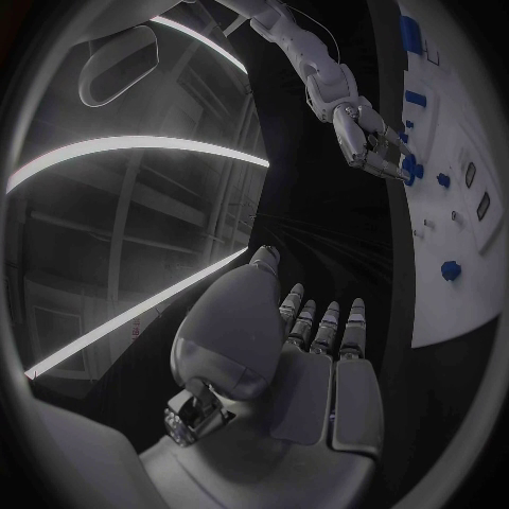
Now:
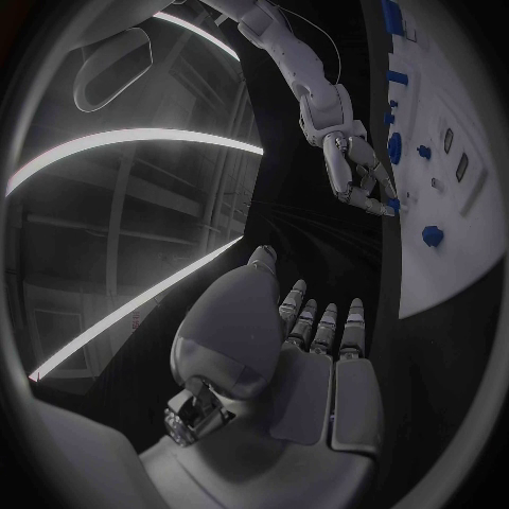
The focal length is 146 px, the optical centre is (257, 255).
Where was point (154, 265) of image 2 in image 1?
[157, 273]
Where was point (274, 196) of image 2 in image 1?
[279, 209]
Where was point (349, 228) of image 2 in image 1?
[355, 243]
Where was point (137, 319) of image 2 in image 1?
[137, 326]
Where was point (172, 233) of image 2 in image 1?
[176, 242]
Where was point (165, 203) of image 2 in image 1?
[170, 211]
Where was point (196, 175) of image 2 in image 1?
[202, 185]
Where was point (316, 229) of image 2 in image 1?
[321, 244]
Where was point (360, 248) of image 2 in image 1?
[365, 264]
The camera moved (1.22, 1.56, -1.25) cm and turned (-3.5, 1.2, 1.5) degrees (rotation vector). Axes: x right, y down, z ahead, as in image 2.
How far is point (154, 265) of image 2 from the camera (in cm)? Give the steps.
Same point in image 1: (157, 273)
Lens distortion: too large to triangulate
Depth ≈ 201.9 cm
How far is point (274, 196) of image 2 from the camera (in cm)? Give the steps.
Same point in image 1: (279, 209)
Lens distortion: too large to triangulate
Depth ≈ 135.0 cm
